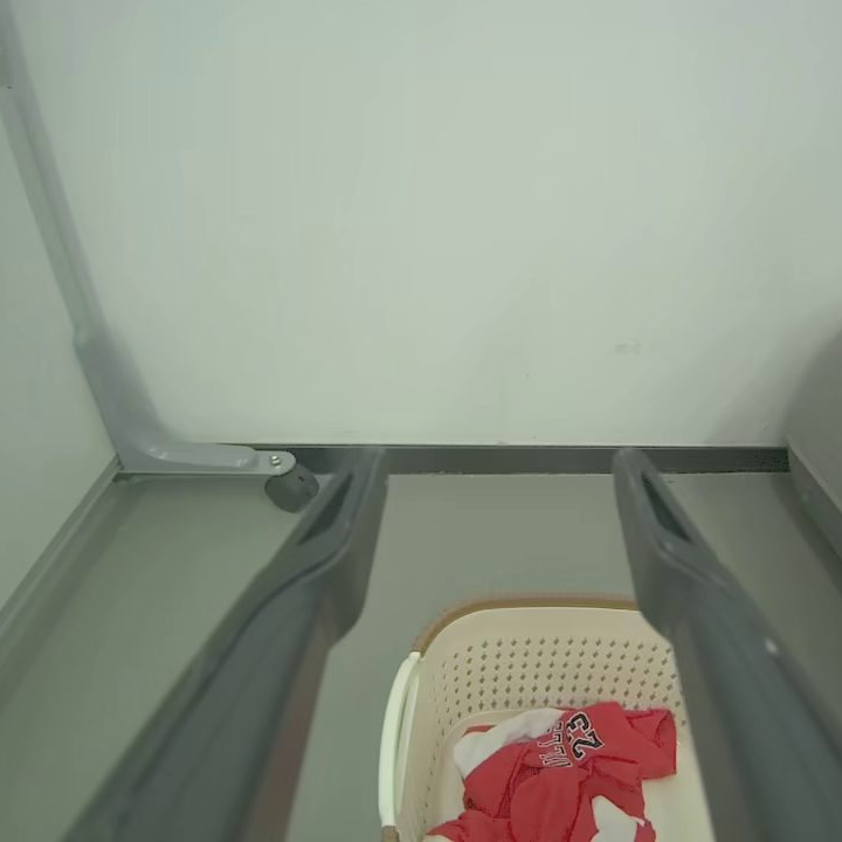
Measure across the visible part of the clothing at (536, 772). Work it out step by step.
Actual span: about 18.3 cm
Edges: (461, 772), (674, 772)
Apparent span = 674 - 461 = 213 px
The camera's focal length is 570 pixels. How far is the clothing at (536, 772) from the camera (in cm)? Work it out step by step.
Depth = focal length * actual span / apparent span = 570 * 18.3 / 213 = 49.0 cm
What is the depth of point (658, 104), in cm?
53.9
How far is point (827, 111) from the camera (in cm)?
55.1
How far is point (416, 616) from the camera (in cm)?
60.3
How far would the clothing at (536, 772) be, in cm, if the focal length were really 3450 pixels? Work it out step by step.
Depth = focal length * actual span / apparent span = 3450 * 18.3 / 213 = 296.4 cm
